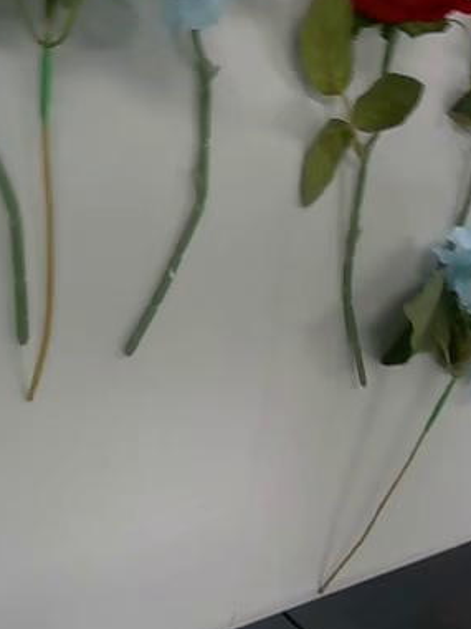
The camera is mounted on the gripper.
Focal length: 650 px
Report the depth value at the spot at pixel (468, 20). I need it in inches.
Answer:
19.1 in
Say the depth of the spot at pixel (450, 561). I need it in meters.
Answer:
2.156 m
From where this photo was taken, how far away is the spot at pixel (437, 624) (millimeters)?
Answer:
2182 mm
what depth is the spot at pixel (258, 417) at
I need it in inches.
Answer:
17.2 in
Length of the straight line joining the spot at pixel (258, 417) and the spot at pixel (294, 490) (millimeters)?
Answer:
75 mm
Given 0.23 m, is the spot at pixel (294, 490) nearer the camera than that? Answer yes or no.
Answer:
no
